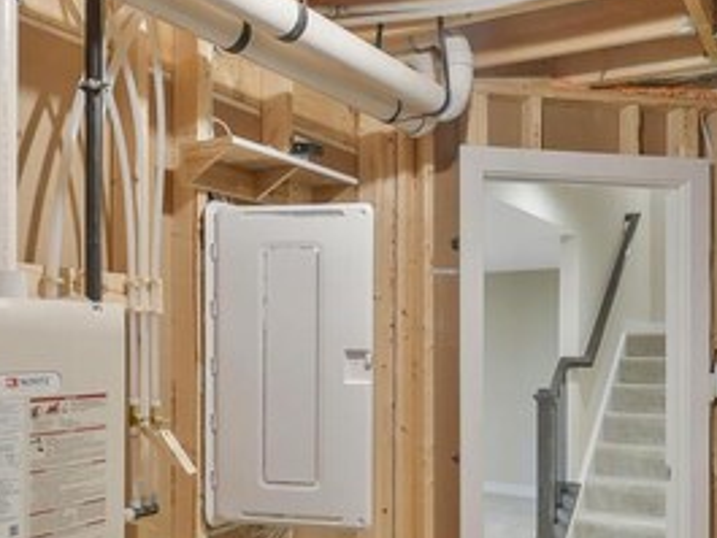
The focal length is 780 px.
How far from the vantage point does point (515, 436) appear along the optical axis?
756cm

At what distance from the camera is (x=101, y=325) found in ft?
4.09

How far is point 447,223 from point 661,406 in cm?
283

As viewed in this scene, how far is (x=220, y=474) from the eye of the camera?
2033 millimetres

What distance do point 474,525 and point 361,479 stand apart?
35.3 inches

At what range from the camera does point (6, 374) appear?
42.3 inches

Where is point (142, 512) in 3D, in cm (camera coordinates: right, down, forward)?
(-48, 54, 166)

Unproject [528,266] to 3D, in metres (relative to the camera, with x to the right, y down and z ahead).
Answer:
(1.60, 0.01, 7.56)

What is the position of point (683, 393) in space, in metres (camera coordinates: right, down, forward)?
(1.24, 0.49, 3.02)

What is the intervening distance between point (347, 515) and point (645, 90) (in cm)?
206

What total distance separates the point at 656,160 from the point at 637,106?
0.23 metres

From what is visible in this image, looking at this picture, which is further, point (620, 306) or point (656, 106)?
point (620, 306)

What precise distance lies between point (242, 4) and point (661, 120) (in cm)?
206

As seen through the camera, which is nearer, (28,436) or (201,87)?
(28,436)

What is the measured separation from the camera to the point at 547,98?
3.10m

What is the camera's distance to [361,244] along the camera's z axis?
2091mm

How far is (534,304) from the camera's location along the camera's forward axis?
7680 mm

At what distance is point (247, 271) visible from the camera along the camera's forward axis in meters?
2.09

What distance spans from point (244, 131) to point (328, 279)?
580 mm

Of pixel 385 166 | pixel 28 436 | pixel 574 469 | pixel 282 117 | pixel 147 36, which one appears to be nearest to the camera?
pixel 28 436

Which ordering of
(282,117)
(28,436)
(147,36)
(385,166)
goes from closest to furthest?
(28,436) → (147,36) → (282,117) → (385,166)

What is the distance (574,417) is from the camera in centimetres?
545

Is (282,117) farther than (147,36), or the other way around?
(282,117)
